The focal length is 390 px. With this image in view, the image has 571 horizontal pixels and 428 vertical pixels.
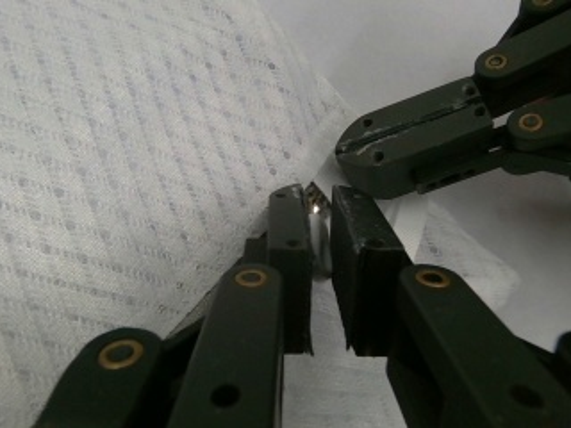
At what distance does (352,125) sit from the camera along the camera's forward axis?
0.384 feet

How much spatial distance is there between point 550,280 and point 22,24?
0.212 meters

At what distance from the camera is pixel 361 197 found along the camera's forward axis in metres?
0.103

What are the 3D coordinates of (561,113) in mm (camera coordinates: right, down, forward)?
(65, -24, 92)

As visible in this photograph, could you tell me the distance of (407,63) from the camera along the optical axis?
0.162 metres

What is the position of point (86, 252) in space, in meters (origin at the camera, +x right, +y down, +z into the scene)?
(-0.045, 0.009, 0.086)

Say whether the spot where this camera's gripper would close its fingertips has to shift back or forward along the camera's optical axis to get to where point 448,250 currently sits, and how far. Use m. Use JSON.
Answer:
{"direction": "forward", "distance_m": 0.029}

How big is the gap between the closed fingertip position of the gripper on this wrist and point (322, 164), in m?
0.022

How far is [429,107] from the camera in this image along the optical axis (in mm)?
107

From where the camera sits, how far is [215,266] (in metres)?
0.099

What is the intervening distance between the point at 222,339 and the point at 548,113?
9.1 cm

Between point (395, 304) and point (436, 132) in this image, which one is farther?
point (436, 132)

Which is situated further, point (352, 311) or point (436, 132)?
point (436, 132)

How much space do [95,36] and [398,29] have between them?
122mm

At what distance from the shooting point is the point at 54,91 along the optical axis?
93mm

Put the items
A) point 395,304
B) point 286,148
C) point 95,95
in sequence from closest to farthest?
point 395,304 < point 95,95 < point 286,148

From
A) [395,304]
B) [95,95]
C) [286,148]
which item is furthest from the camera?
[286,148]

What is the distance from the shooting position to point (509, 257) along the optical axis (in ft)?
0.534

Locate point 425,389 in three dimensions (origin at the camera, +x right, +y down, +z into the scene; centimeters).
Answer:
(2.3, 2.9, 6.4)

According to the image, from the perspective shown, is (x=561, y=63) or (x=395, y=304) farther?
(x=561, y=63)

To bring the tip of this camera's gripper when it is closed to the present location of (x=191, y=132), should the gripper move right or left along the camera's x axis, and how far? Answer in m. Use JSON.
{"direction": "left", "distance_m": 0.034}

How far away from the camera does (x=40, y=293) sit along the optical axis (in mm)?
80

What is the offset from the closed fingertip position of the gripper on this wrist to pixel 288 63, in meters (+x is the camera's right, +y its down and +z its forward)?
(-0.007, -0.053, 0.019)

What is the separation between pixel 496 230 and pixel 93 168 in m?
0.153

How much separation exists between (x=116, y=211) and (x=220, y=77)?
5.2 cm

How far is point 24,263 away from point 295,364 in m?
0.067

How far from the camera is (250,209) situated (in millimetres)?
108
